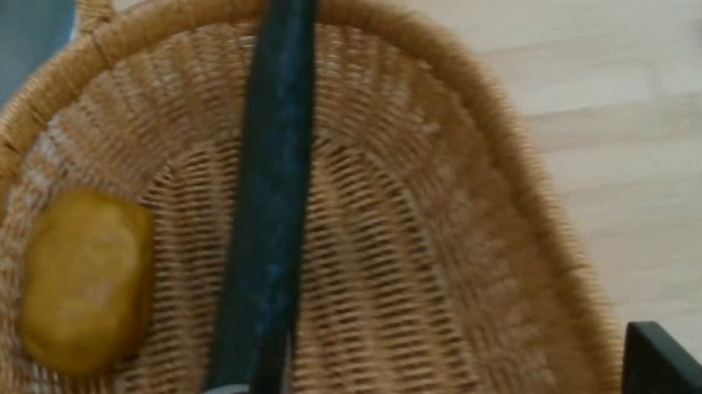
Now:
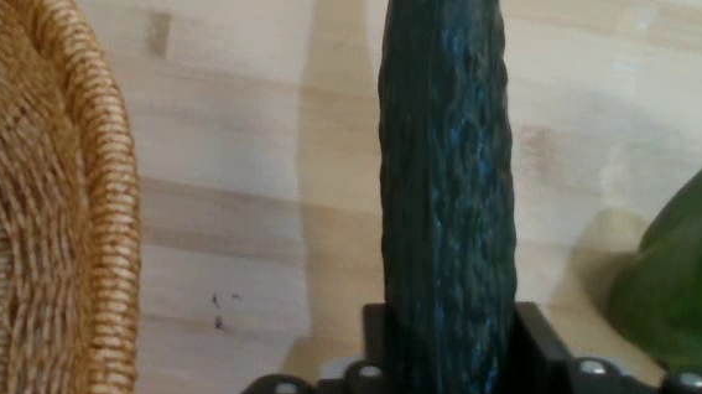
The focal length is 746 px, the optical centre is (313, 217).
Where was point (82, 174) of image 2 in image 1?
[463, 107]
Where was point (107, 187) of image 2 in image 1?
[493, 99]
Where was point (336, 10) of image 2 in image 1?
out of view
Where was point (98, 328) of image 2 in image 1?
[523, 163]
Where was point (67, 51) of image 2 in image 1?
[437, 43]
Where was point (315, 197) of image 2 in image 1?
[576, 102]
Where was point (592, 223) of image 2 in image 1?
out of view
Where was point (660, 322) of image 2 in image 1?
out of view
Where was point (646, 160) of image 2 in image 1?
out of view
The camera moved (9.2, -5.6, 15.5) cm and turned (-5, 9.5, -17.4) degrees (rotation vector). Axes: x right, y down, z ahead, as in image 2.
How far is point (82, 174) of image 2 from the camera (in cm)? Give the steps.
In image 1: (463, 107)
Lens distortion: small
With the camera's turn undone = (463, 107) rotated by (5, -9.5, 17.4) degrees = (376, 75)
Parallax in x = 376 - 82 = 294 px
Pixels from centre = 376 - 313 = 63 px
Depth = (focal length * move right - pixels from centre * move ahead) / parallax = (746 * 9.2 - 63 * 15.5) / 294 = (6863.2 - 976.5) / 294 = 5886.7 / 294 = 20.0 cm
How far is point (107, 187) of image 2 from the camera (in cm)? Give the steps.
In image 1: (493, 99)
Lens distortion: small
With the camera's turn undone = (493, 99) rotated by (5, -9.5, 17.4) degrees = (406, 77)
Parallax in x = 406 - 107 = 299 px
Pixels from centre = 406 - 313 = 93 px
Depth = (focal length * move right - pixels from centre * move ahead) / parallax = (746 * 9.2 - 93 * 15.5) / 299 = (6863.2 - 1441.5) / 299 = 5421.7 / 299 = 18.1 cm
